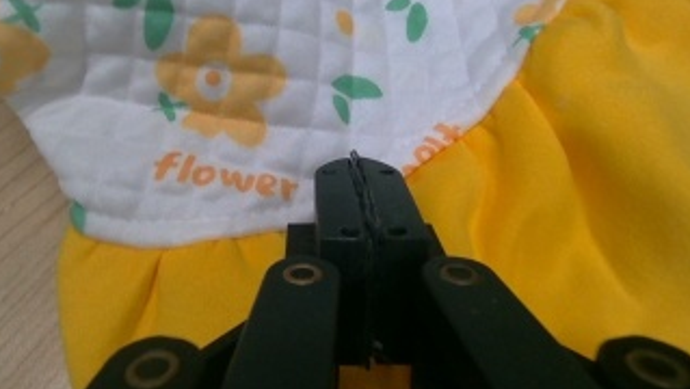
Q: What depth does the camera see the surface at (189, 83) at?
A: Close to 11.0 cm.
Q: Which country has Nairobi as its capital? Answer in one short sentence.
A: Nairobi is the capital of Kenya.
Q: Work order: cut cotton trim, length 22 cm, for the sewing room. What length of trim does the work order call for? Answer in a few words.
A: 22 cm
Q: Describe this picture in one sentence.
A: A black gripper with its jaws together is in front of a cloth item made of white quilted fabric with a flower print and gathered yellow fabric, on a wood-grain surface.
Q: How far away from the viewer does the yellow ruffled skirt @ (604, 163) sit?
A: Roughly 11.3 cm from the viewpoint.
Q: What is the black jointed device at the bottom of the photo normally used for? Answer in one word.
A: Gripping
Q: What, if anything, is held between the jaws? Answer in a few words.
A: Nothing that can be seen
